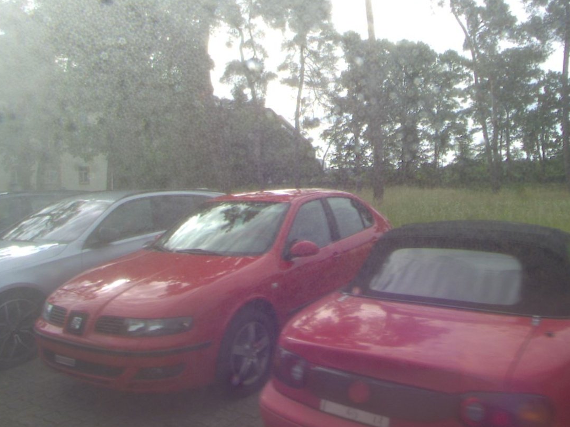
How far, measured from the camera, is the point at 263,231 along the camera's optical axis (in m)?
5.75

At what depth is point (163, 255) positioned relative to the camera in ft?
14.4

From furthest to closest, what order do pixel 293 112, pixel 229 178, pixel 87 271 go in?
pixel 293 112
pixel 229 178
pixel 87 271

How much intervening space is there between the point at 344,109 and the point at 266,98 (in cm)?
4530

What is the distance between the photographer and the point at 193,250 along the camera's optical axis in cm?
443

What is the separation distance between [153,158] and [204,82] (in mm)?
17146

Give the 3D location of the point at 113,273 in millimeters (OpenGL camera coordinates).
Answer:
(-1338, -447, -4155)

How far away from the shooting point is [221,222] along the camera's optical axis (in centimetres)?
573

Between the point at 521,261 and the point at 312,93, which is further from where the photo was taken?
the point at 312,93

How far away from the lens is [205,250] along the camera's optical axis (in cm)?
468

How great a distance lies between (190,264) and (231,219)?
1.79 metres

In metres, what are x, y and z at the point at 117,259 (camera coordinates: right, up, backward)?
(-1.45, -0.38, -4.58)

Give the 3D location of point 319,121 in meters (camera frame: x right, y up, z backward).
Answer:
(3.96, 10.19, -58.82)

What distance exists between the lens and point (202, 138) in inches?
589

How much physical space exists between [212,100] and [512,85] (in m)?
43.9

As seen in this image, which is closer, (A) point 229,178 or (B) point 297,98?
(A) point 229,178

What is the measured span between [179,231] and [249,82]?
29.8 feet

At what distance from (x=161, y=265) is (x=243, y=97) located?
10.2 m

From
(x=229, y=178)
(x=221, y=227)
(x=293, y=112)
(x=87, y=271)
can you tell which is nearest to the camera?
(x=87, y=271)

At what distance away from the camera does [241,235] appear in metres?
5.86

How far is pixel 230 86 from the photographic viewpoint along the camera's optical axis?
1372 cm

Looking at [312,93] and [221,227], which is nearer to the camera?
[221,227]

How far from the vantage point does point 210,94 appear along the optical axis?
1671 cm
